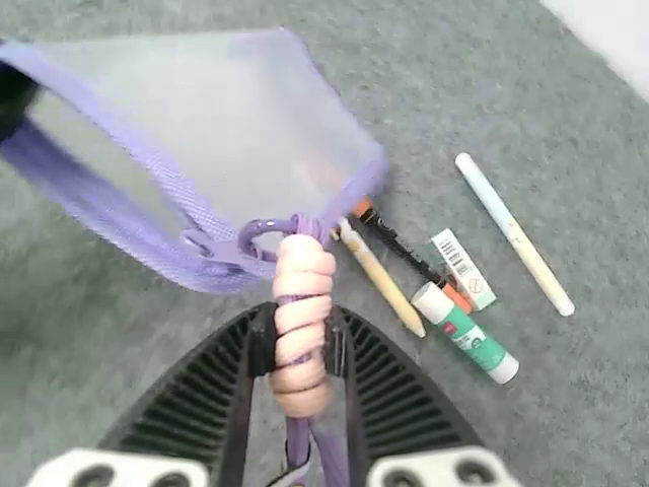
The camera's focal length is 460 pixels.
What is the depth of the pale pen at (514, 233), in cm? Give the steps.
Real size ≈ 14.3 cm
Edge pixels: (459, 154), (570, 314)
Size in pixels = sqrt((570 - 459)^2 + (314 - 154)^2) = 195 px
Depth = focal length * real size / size in pixels = 460 * 14.3 / 195 = 33.7 cm
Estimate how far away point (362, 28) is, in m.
0.365
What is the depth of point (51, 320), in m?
0.262
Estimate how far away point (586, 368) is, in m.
0.335
